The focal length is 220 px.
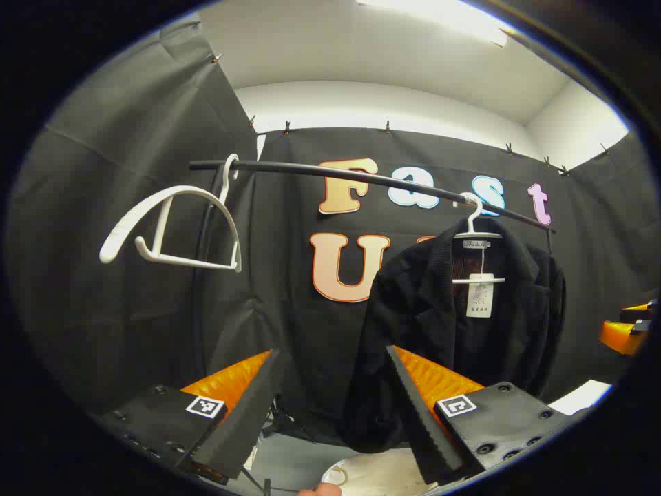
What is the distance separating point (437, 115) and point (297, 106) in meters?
1.084

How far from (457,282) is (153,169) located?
0.796 meters

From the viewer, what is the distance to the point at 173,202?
1.708ft

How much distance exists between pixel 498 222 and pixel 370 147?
0.890m

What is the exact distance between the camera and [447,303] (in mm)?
329

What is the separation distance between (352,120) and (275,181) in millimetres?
645

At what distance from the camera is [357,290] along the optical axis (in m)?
0.866

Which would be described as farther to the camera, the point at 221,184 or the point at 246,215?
the point at 246,215

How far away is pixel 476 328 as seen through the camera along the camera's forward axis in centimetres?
33.4

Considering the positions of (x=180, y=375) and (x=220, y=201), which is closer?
(x=220, y=201)

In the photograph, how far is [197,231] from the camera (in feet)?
2.102

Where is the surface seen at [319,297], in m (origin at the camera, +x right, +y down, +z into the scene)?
(-0.046, 0.240, 0.922)

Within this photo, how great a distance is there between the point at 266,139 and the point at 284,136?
0.374 feet

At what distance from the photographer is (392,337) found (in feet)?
1.246

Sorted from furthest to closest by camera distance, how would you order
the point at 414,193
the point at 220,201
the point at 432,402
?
the point at 414,193
the point at 220,201
the point at 432,402

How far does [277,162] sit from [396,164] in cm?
83.2

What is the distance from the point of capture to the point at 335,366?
2.801 feet

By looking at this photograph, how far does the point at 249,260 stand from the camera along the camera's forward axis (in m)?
0.947

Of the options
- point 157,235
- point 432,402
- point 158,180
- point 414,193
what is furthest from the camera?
point 414,193

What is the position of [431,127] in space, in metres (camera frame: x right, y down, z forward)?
(0.641, -0.876, 1.105)

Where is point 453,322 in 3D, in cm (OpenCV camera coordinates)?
(21.3, 14.6, 31.9)

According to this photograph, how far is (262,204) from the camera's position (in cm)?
100.6

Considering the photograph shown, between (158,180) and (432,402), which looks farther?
(158,180)
